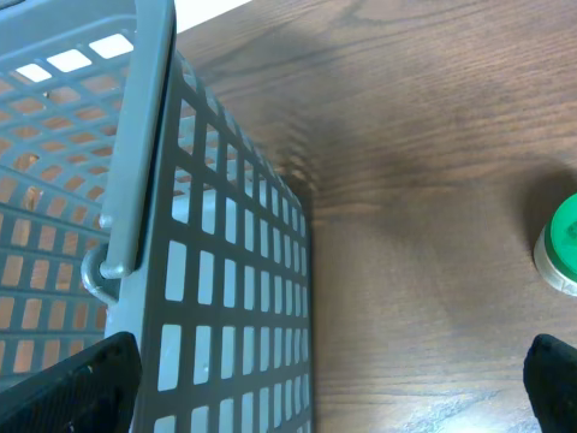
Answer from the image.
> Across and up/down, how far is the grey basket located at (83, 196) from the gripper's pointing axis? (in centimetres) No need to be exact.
The in-plane displacement from the gripper axis to the grey basket located at (83, 196) amounts to 25 cm left and 8 cm down.
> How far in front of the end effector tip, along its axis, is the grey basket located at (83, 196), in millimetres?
I'd say 292 mm.
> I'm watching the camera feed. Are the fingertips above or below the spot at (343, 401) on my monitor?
The fingertips appear above the spot at (343, 401) in the picture.
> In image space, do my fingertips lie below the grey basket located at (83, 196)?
Yes.
